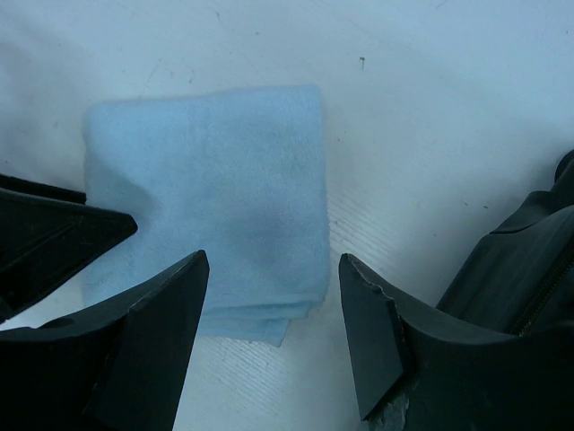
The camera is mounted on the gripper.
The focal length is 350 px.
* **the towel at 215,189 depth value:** 25 centimetres
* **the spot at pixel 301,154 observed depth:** 26 centimetres
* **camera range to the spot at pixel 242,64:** 29 centimetres
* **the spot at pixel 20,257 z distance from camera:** 18 centimetres
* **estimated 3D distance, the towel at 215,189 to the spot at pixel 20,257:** 12 centimetres
